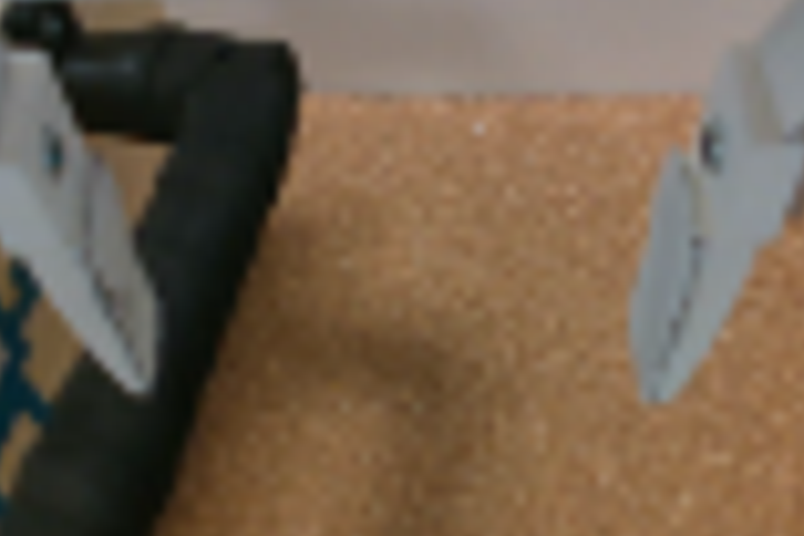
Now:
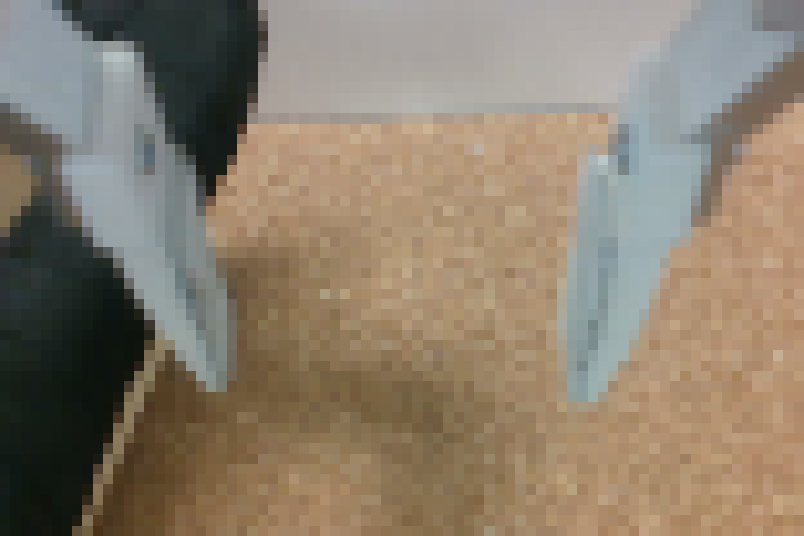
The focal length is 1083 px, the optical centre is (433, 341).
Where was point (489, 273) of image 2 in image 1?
[485, 251]
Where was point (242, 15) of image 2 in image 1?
[289, 80]
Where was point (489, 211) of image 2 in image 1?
[489, 193]
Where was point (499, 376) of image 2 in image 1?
[489, 346]
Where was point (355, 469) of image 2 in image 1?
[365, 421]
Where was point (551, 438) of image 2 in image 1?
[528, 403]
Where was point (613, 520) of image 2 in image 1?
[574, 475]
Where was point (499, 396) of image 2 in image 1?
[488, 364]
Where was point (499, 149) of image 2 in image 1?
[501, 134]
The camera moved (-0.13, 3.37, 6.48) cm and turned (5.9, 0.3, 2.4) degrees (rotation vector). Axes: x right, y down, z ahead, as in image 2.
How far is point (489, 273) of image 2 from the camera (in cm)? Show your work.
Same point in image 1: (485, 251)
Lens distortion: small
Without the rotation = (485, 251) rotated by (-5.9, -0.3, -2.4) degrees = (478, 361)
Parallax in y = 361 - 273 = 88 px
Pixels from centre = 361 - 341 = 20 px
Depth = (focal length × move down - pixels from centre × move ahead) / parallax = (1083 × 3.37 - 20 × 6.48) / 88 = (3649.71 - 129.6) / 88 = 3520.11 / 88 = 40.0 cm
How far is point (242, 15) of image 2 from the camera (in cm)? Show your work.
Same point in image 1: (289, 80)
Lens distortion: small
Without the rotation = (289, 80) rotated by (-5.9, -0.3, -2.4) degrees = (278, 202)
Parallax in y = 202 - 15 = 187 px
Pixels from centre = 202 - 341 = -139 px
Depth = (focal length × move down - pixels from centre × move ahead) / parallax = (1083 × 3.37 - (-139) × 6.48) / 187 = (3649.71 - (-900.72)) / 187 = 4550.43 / 187 = 24.3 cm
